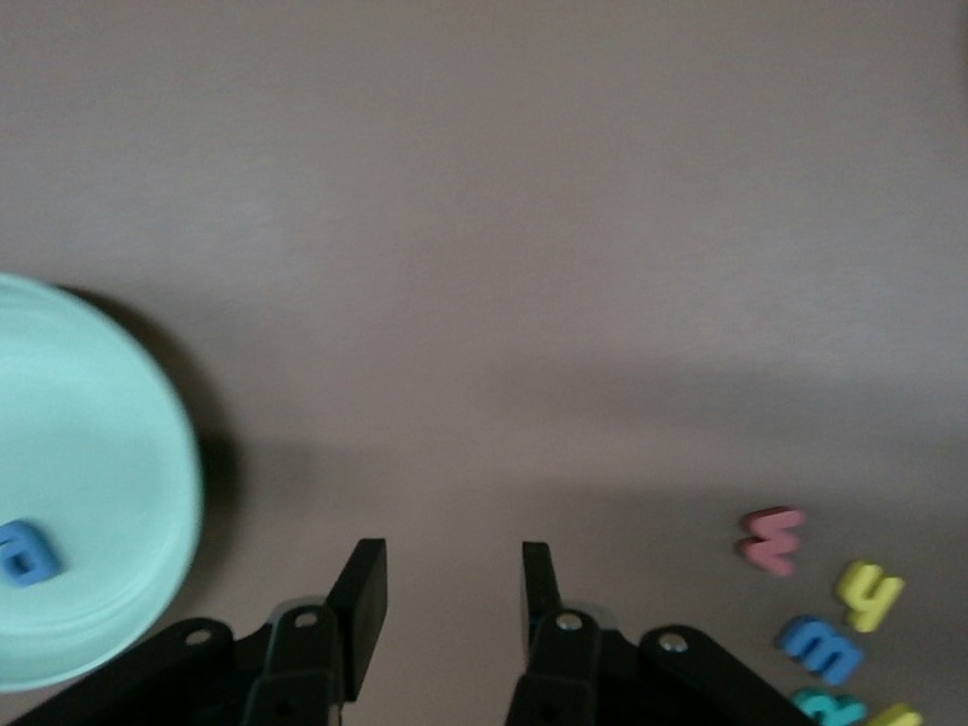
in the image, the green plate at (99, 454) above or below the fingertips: above
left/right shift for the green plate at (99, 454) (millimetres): left: 184
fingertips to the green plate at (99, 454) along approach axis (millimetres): 126
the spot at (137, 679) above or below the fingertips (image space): below
